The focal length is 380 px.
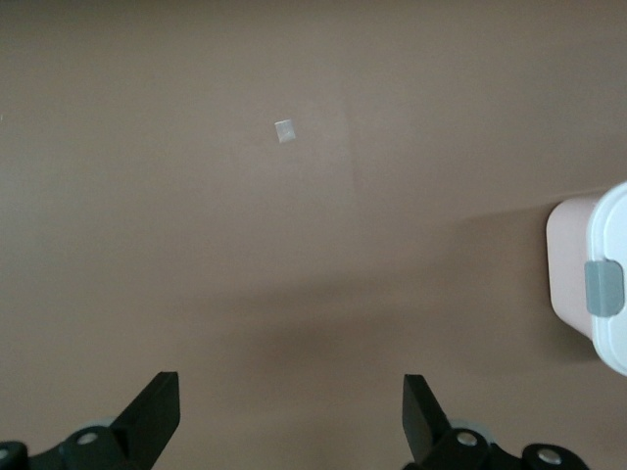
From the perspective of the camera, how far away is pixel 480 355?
613 mm

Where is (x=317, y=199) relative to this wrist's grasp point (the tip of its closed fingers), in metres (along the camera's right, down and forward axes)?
(0.012, -0.123, 0.417)

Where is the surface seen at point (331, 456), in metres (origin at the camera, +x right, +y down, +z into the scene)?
(0.026, 0.369, 0.640)

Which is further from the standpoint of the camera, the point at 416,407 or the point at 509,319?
the point at 509,319

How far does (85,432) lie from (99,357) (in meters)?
0.602

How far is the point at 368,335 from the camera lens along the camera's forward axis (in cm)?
61.1

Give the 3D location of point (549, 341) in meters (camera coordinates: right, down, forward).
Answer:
(0.375, 0.165, 0.607)

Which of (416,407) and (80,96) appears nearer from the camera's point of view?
(416,407)

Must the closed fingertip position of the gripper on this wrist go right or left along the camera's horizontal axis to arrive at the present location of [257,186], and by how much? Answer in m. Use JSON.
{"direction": "left", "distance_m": 0.080}

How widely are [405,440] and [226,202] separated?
0.491 m

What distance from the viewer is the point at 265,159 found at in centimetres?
57.3

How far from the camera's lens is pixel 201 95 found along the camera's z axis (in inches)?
21.98

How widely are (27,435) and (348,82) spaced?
77.5 centimetres

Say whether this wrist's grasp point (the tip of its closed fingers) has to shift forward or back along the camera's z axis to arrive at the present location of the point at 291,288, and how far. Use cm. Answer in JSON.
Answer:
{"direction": "forward", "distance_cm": 43.7}

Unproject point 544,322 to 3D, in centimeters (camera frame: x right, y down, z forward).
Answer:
(36.4, 13.4, 60.3)

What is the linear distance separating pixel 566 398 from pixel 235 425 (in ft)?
1.802

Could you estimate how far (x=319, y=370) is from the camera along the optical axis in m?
0.619

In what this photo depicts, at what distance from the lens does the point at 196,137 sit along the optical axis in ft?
1.858

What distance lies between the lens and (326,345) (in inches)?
24.14

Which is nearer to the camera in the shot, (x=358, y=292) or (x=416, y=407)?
(x=416, y=407)

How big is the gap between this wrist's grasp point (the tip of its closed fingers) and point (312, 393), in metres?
0.499

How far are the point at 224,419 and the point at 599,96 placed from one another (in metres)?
0.771

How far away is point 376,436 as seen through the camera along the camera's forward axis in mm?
635

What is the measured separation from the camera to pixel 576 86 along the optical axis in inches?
21.82

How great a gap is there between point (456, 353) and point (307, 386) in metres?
0.248
